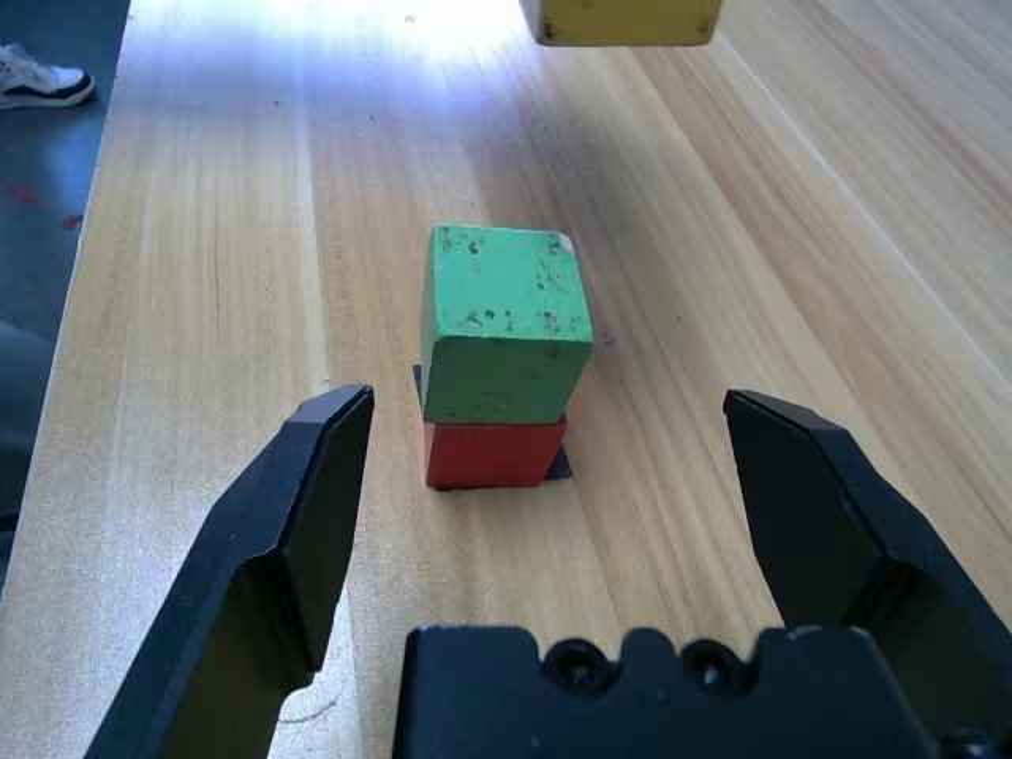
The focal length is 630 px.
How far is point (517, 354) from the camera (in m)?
0.156
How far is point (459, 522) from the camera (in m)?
0.206
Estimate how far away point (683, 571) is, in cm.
20.9
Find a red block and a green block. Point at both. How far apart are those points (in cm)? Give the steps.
Red block: pixel (492, 453), depth ≈ 19.6 cm
Green block: pixel (502, 323), depth ≈ 15.3 cm
Difference across the image ≈ 3.7 cm
Depth difference = 19.6 - 15.3 = 4.3 cm
Straight-line distance = √(difference across the image² + depth difference²) = √(3.7² + 4.3²) = 5.7 cm
